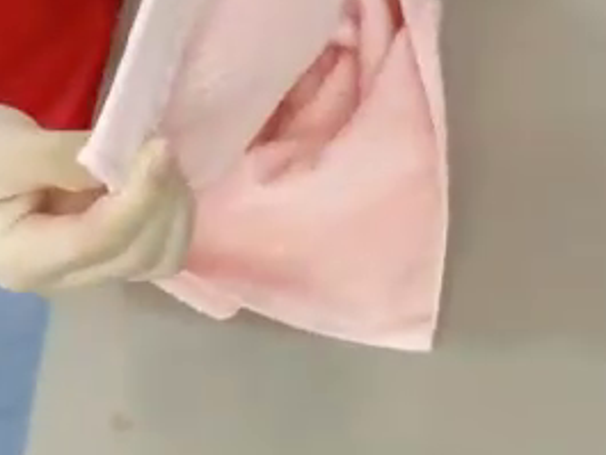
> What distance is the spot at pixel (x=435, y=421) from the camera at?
about 60.6 centimeters
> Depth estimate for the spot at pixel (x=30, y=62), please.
about 70.3 centimeters
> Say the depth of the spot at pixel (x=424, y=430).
about 60.7 centimeters
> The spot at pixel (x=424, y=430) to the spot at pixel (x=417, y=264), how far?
about 12.8 centimeters
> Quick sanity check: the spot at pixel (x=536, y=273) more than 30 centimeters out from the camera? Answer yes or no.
yes
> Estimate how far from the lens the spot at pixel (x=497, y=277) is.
about 61.1 centimeters
